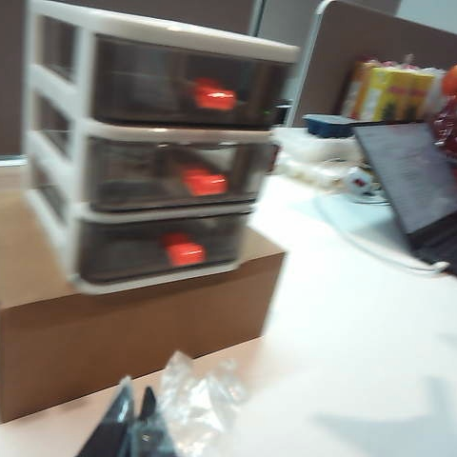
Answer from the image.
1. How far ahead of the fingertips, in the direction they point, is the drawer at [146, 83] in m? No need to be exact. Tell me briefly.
Something like 0.18 m.
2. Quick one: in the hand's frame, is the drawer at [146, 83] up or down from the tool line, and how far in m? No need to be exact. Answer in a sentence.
Offset is 0.03 m up.
